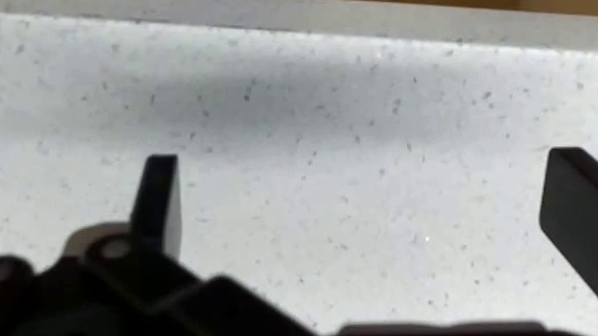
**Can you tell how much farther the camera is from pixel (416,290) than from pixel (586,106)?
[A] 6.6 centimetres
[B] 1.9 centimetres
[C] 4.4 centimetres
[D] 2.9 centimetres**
[C]

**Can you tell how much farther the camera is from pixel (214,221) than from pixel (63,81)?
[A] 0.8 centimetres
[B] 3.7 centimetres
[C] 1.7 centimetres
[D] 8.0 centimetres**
[B]

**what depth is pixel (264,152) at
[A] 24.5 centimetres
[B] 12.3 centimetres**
[A]

